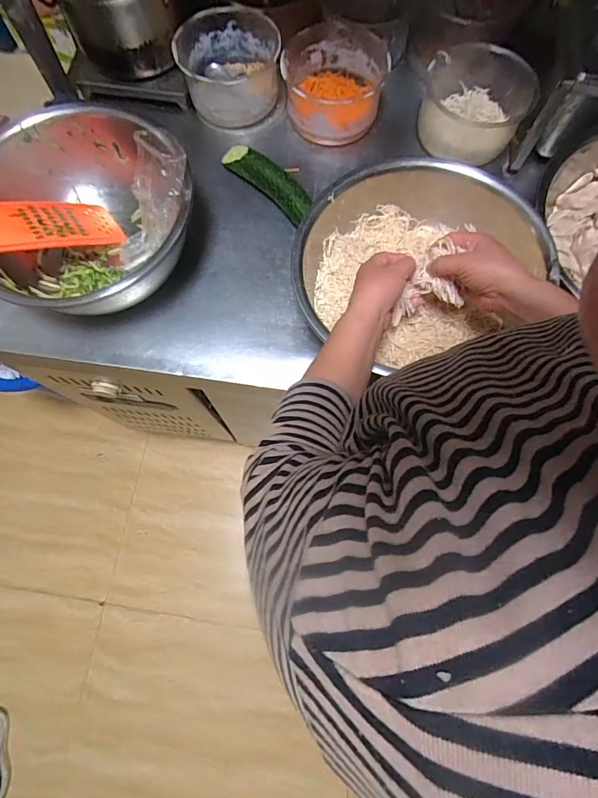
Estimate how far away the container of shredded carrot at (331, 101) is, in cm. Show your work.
Edge pixels: (335, 19), (335, 146)
Physical size ≈ 22.3 cm
Size in pixels = 146 - 19 = 127 px
Focal length ≈ 410 px
Depth = focal length × physical size / size in pixels = 410 × 22.3 / 127 = 72.0 cm
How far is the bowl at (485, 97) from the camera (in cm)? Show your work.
Edge pixels: (477, 42), (477, 166)
Physical size ≈ 21.1 cm
Size in pixels = 166 - 42 = 124 px
Depth = focal length × physical size / size in pixels = 410 × 21.1 / 124 = 69.8 cm
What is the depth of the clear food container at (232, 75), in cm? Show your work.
Edge pixels: (228, 5), (228, 129)
Physical size ≈ 21.7 cm
Size in pixels = 129 - 5 = 124 px
Depth = focal length × physical size / size in pixels = 410 × 21.7 / 124 = 71.8 cm
